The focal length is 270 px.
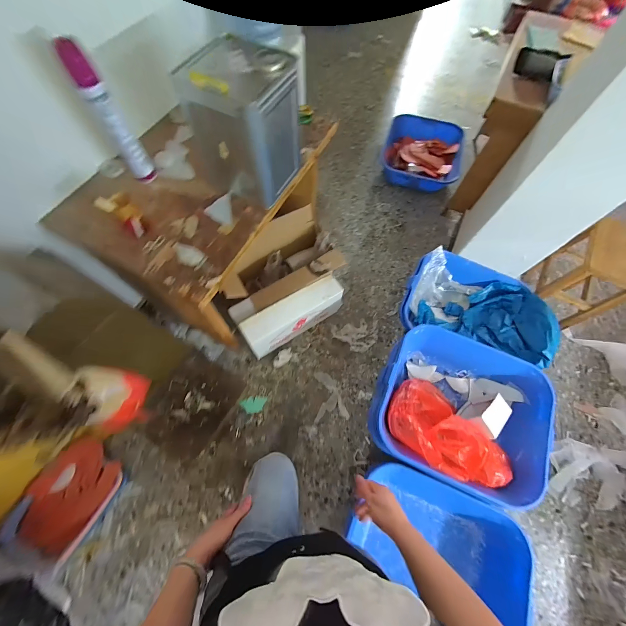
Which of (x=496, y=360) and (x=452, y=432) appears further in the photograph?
(x=496, y=360)

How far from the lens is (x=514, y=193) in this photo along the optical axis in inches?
43.51

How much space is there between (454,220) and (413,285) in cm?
82.9

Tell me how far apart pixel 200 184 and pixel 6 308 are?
0.639 m

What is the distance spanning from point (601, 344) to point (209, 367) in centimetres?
207.6

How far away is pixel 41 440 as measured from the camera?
424 mm

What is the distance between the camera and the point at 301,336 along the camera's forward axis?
144.1cm

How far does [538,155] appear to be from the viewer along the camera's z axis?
3.412 ft

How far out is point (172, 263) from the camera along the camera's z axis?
0.788 meters

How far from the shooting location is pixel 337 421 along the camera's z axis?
4.231 ft

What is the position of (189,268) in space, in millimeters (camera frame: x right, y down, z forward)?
(-360, -129, 783)

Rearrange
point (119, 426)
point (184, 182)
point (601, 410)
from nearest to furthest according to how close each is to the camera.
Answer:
point (119, 426) < point (184, 182) < point (601, 410)

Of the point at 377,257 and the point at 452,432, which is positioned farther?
the point at 377,257

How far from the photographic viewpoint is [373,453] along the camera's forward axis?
122.8cm

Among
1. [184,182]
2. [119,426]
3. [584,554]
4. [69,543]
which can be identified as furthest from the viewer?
[584,554]

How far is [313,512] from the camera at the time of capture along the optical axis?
114.5 cm

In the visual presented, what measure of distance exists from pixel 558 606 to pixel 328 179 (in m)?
2.428

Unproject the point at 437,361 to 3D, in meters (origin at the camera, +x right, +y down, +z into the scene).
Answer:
(0.580, 0.226, 1.247)

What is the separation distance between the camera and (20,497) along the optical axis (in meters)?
1.011

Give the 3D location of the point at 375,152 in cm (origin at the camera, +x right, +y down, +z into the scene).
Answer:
(45.4, -116.9, 195.1)

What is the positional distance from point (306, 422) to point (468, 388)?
2.472 feet

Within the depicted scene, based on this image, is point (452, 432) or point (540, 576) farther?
point (540, 576)

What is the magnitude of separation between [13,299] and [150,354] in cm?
63.7
